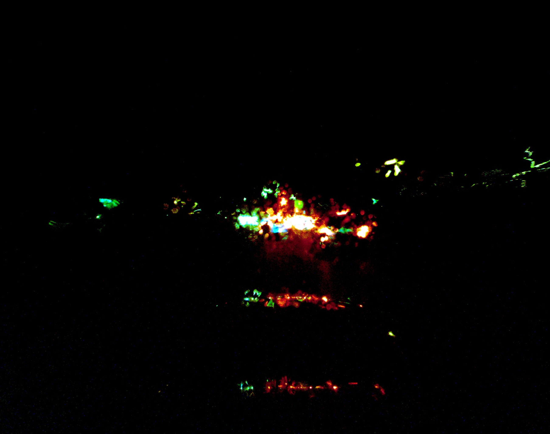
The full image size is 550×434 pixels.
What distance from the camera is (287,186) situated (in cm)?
6162

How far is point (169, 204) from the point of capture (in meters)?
48.9

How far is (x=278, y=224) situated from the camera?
14550 millimetres

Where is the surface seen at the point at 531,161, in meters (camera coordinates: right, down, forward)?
(21.22, -4.52, 17.26)

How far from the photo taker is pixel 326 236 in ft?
26.8

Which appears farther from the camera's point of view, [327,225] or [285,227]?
[285,227]

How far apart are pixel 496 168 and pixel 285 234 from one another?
24787mm

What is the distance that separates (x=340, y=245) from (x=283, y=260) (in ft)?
7.97

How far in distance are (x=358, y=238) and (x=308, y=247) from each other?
2.78 m

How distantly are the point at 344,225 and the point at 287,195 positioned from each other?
54.2 metres

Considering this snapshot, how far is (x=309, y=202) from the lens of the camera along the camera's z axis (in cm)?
6153

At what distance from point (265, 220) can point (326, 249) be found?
64.9ft

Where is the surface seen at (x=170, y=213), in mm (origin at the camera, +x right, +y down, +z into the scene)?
(-25731, -543, 48962)

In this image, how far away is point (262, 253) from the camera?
8.61m

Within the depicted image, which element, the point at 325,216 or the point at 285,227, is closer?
the point at 325,216

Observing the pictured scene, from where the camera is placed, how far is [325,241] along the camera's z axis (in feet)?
26.8

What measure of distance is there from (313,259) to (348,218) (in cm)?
220

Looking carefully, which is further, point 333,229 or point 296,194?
point 296,194

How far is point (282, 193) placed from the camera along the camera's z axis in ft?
203

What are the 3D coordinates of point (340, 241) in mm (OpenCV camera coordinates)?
(2409, 1007, 8085)

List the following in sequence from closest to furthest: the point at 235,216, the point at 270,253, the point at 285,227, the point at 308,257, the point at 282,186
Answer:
the point at 308,257
the point at 270,253
the point at 285,227
the point at 235,216
the point at 282,186

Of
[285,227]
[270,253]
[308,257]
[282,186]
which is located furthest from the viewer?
[282,186]

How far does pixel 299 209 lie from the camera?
6197 cm
